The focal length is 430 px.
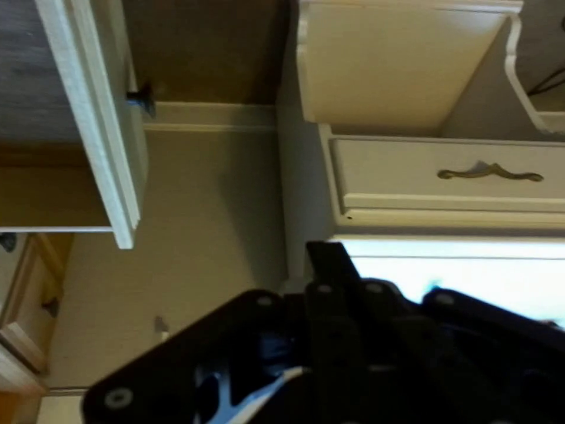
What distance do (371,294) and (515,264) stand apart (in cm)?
50.0

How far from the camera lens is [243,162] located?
106.5cm

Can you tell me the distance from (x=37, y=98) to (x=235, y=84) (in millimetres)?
777

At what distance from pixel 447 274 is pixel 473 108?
60.6cm

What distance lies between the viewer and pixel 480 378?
86 millimetres

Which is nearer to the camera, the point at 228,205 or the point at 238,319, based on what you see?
the point at 238,319

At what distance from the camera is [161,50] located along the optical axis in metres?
0.995

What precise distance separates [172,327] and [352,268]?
722 mm

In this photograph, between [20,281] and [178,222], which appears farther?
[178,222]

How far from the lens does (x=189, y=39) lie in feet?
3.213

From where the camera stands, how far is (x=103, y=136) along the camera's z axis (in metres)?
0.291

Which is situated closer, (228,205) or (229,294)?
(229,294)

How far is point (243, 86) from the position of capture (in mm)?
1095

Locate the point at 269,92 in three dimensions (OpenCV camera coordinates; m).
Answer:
(-0.034, -0.308, 1.118)

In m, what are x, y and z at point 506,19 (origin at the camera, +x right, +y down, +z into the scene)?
(0.452, -0.392, 0.920)

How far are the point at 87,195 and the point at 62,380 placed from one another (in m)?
0.471

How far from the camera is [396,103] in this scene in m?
1.060

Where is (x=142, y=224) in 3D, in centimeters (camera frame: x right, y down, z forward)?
(-30.4, 2.7, 91.7)

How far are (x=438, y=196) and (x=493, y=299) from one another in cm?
18.6

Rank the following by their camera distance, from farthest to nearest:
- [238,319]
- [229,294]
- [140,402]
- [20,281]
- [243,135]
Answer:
[243,135], [229,294], [20,281], [238,319], [140,402]

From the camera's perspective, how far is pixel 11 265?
51.3 centimetres

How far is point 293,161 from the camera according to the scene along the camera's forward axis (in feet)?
2.927

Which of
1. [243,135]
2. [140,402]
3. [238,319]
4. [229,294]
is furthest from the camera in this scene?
[243,135]
